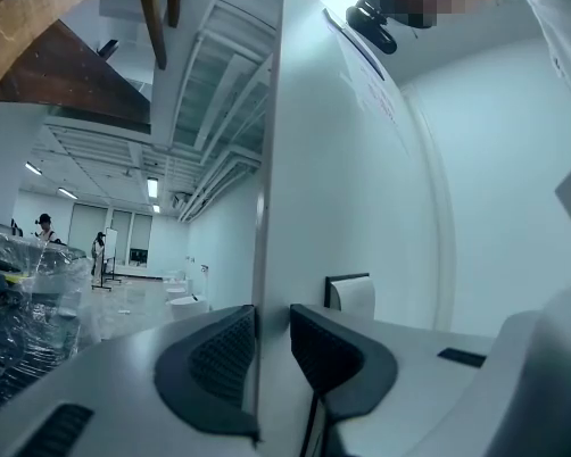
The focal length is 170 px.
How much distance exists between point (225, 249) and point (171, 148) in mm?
1791

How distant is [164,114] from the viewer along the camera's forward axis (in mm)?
1178

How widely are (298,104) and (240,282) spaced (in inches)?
101.13

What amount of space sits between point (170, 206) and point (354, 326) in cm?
474.0

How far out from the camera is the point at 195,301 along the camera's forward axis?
8.580ft

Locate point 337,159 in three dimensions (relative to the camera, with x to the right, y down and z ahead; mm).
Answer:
(51, -67, 158)

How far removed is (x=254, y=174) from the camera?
8.238 feet

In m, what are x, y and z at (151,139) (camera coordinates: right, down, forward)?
(-1.517, -1.024, 1.497)

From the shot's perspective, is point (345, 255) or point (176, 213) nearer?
point (345, 255)

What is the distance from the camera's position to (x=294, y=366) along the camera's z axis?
0.119 meters

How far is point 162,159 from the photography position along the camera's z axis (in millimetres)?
2227

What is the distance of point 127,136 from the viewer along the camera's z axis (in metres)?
1.373

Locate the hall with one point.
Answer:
[44, 230]

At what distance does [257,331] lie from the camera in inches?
4.02

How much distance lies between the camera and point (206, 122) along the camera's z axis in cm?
140.9

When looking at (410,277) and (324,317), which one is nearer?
(324,317)

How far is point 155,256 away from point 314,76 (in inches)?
194.54

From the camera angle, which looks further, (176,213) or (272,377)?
(176,213)
